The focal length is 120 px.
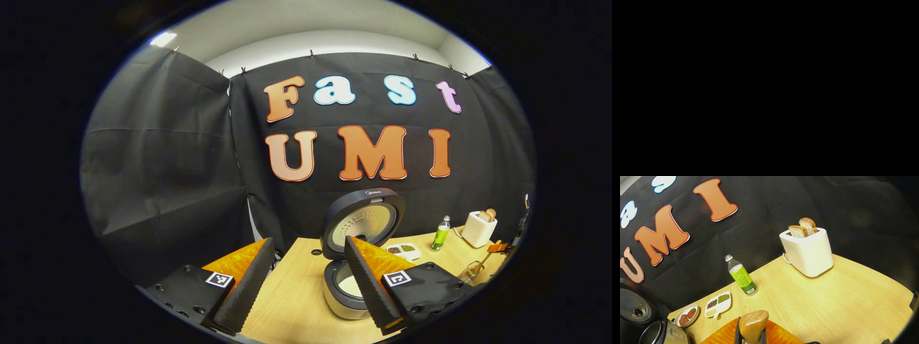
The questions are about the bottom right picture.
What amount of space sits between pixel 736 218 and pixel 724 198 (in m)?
0.166

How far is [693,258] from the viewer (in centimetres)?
59.4

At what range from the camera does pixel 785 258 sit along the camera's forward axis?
0.674m

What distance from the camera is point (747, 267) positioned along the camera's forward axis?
2.369 ft

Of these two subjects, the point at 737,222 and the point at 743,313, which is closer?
the point at 743,313

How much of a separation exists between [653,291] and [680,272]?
1.326ft

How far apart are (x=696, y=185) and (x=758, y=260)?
2.242 ft

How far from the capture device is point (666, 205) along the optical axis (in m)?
0.432

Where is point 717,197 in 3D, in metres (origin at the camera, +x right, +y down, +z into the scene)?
(-0.275, -0.415, 0.543)

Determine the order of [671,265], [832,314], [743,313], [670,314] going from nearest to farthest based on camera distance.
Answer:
[832,314] → [743,313] → [671,265] → [670,314]

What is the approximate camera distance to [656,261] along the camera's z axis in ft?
1.630

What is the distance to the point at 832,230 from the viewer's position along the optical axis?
2.325ft

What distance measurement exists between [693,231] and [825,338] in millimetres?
778

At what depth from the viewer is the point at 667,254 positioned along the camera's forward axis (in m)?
0.524

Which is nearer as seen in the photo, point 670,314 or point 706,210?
point 706,210

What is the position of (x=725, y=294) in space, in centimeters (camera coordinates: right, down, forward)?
(-22.2, 20.7, 55.4)

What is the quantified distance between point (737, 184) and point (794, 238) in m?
0.529

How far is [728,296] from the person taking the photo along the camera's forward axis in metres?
0.528

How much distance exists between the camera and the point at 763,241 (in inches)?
27.92

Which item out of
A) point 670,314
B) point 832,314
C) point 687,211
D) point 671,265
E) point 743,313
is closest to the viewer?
point 832,314

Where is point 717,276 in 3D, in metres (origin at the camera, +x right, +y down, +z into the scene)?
(-0.326, 0.118, 0.676)

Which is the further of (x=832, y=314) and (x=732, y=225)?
(x=732, y=225)

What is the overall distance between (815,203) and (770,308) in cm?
75.5
